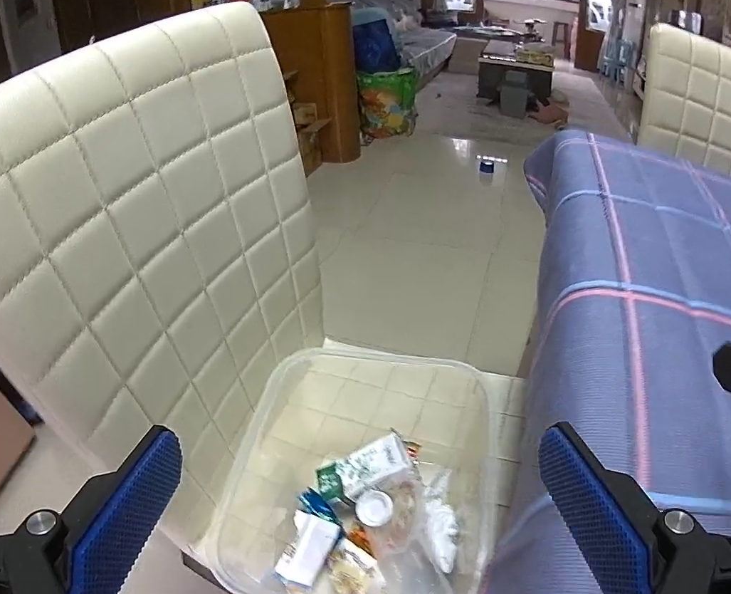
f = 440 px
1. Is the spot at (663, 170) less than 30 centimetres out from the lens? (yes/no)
no
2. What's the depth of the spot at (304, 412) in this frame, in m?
0.586 metres
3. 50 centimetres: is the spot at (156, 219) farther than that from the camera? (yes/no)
no
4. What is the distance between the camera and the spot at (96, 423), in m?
0.279 metres
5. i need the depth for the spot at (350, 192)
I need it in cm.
204.8 centimetres
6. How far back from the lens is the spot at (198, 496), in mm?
424 millimetres
